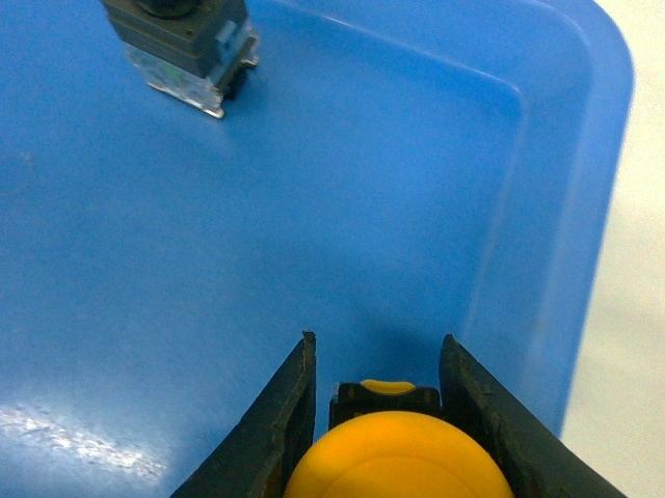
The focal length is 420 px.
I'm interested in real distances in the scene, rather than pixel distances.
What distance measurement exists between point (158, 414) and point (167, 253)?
54mm

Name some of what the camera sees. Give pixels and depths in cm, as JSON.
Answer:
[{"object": "yellow button", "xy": [400, 457], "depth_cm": 6.6}]

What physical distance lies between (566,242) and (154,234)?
140mm

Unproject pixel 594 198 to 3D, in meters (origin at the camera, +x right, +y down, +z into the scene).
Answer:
(0.082, -0.019, 0.135)

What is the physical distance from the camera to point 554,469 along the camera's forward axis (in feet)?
0.207

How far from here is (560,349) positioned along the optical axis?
12.2 cm

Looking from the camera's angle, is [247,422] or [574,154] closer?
[247,422]

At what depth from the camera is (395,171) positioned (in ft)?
0.541

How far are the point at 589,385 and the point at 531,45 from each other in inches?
5.16

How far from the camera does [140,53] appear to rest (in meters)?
0.142

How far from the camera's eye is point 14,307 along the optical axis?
0.459ft

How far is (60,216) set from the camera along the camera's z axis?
14.9cm

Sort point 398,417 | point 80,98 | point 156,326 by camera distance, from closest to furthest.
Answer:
point 398,417, point 156,326, point 80,98

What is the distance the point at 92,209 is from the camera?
15.0 cm

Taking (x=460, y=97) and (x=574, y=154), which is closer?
(x=574, y=154)

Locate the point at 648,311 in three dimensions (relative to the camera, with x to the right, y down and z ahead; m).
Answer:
(0.118, 0.022, 0.160)

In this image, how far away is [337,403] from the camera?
0.087 metres

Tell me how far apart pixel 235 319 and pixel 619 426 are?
0.141m
